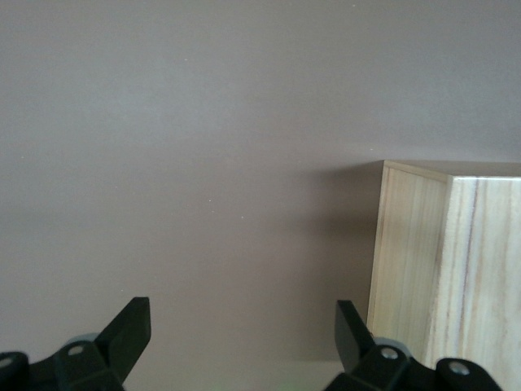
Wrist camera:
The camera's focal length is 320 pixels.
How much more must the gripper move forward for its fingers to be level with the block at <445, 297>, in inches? 8.3
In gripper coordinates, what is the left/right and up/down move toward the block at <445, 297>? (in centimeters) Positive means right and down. (23.2, 7.6)
